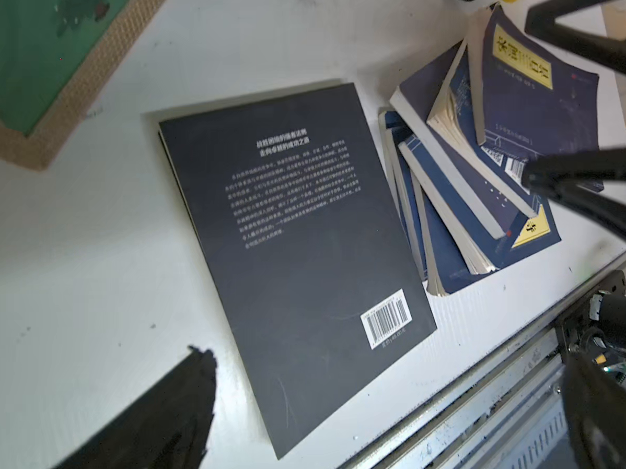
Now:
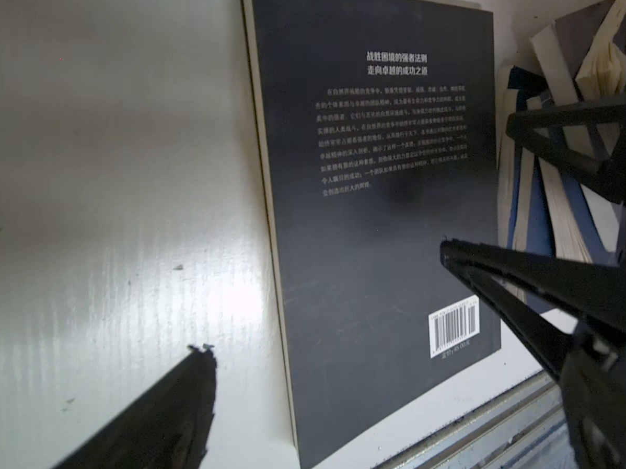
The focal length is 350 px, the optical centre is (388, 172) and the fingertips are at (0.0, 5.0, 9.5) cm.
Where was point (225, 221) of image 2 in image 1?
[180, 285]
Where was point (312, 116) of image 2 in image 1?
[224, 197]
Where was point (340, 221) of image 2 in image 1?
[266, 263]
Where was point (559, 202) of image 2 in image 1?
[445, 200]
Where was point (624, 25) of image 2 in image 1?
[462, 65]
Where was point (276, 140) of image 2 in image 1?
[200, 221]
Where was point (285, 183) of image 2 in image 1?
[213, 247]
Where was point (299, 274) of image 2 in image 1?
[242, 310]
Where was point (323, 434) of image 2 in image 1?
[291, 429]
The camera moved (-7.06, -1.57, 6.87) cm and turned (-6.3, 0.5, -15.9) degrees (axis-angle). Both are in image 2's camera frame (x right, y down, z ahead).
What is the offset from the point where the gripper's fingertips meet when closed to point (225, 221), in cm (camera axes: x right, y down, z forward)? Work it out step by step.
In image 1: (180, 285)
Lens distortion: small
Corrected for the turn = (180, 285) rotated by (6.3, -0.5, 15.9) degrees = (163, 185)
Parallax in x = 163 - 225 = -62 px
Pixels from centre = 163 - 388 = -225 px
Depth = (focal length × move right - pixels from centre × move ahead) / parallax = (350 × (-7.06) - (-225) × 6.87) / (-62) = (-2471 - (-1545.75)) / (-62) = -925.25 / (-62) = 14.9 cm
Right of the camera ≈ -6.9 cm
Down from the camera ≈ 1.9 cm
From the fingertips = (right, down, depth) - fingertips = (-6.9, 1.9, 14.9) - (0.0, 5.0, 9.5) = (-6.9, -3.1, 5.4) cm
Between the fingers? no
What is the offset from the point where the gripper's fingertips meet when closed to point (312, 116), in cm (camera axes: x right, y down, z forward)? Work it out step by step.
In image 1: (224, 197)
Lens distortion: small
Corrected for the turn = (224, 197) rotated by (6.3, -0.5, 15.9) degrees = (224, 112)
Parallax in x = 224 - 312 = -88 px
Pixels from centre = 224 - 388 = -164 px
Depth = (focal length × move right - pixels from centre × move ahead) / parallax = (350 × (-7.06) - (-164) × 6.87) / (-88) = (-2471 - (-1126.68)) / (-88) = -1344.32 / (-88) = 15.3 cm
Right of the camera = (x - centre x) × depth / focal length = (312 - 388) × 15.3 / 350 = -3.3 cm
Down from the camera = (y - centre y) × depth / focal length = (116 - 172) × 15.3 / 350 = -2.4 cm
From the fingertips = (right, down, depth) - fingertips = (-3.3, -2.4, 15.3) - (0.0, 5.0, 9.5) = (-3.3, -7.4, 5.8) cm
Between the fingers? no
